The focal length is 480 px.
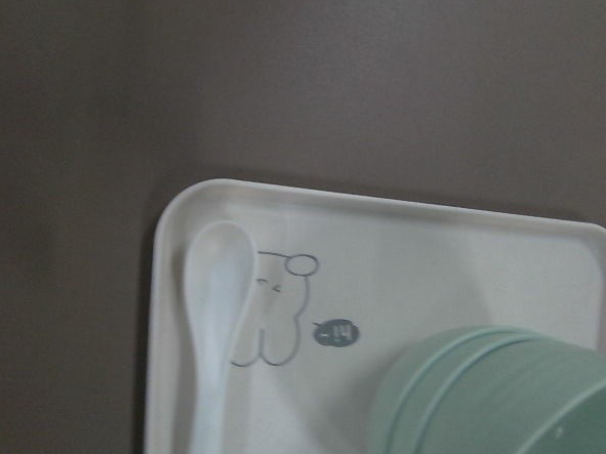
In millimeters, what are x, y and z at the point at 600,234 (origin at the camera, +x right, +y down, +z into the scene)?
(211, 5, 341)

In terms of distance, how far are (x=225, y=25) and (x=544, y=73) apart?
8.43 inches

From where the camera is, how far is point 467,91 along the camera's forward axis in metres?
0.306

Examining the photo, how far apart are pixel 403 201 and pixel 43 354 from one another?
217 millimetres

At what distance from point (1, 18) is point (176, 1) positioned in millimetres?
86

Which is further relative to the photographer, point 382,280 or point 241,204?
point 382,280

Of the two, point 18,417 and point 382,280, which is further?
point 382,280

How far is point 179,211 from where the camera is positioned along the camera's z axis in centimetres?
25.5

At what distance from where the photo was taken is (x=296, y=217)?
10.87 inches

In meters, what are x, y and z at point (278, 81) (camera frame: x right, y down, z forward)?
(-0.014, -0.082, 0.270)

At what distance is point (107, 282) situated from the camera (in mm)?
245

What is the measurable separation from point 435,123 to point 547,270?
13.0 cm

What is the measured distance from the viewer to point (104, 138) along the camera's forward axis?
0.245 meters

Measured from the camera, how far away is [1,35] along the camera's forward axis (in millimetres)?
232

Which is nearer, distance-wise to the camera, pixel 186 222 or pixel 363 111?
pixel 186 222

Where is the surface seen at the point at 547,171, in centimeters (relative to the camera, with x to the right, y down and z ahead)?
(16.5, -3.7, 32.5)

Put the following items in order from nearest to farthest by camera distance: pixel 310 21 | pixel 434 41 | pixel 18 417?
pixel 18 417
pixel 310 21
pixel 434 41

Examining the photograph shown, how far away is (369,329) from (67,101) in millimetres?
209

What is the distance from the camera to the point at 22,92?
23.5 cm

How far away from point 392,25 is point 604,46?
0.547ft

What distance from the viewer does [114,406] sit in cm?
24.7

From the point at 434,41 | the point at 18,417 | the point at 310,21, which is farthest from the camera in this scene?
the point at 434,41

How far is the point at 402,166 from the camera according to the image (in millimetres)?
293
